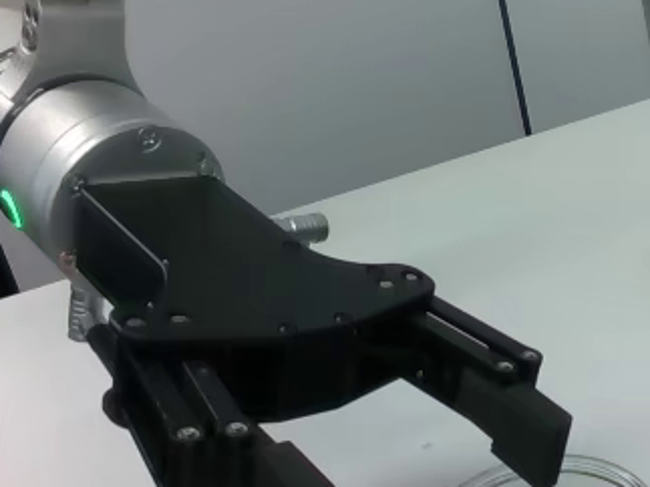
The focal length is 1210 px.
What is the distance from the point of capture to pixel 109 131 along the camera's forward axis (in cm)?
37.4

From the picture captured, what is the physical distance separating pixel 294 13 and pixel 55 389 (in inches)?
12.30

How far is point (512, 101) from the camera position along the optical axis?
858 millimetres

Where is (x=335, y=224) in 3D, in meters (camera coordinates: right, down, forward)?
(0.006, -0.012, 0.737)

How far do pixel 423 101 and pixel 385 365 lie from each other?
53.9 centimetres

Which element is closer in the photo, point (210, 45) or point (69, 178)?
point (69, 178)

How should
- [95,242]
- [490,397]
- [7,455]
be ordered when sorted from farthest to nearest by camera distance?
[7,455], [95,242], [490,397]

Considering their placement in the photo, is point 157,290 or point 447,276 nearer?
point 157,290

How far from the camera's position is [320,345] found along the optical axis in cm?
31.3

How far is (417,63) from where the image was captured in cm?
84.0

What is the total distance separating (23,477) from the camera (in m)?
0.574

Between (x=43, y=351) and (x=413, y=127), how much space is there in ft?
1.011

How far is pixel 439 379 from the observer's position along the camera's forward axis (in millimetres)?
334

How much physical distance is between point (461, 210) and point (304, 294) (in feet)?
1.279

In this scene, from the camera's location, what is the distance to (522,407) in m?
0.308

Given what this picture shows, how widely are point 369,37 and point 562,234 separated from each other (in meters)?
0.250

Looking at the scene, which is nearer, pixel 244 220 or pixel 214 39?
pixel 244 220

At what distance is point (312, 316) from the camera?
316mm

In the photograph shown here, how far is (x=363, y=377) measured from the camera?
1.076 feet

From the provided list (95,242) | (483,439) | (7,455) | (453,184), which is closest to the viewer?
(95,242)

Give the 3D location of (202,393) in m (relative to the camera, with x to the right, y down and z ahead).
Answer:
(-0.028, 0.035, 0.290)

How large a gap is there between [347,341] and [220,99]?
542 mm

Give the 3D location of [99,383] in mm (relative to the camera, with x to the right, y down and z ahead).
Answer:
(-113, 71, 636)
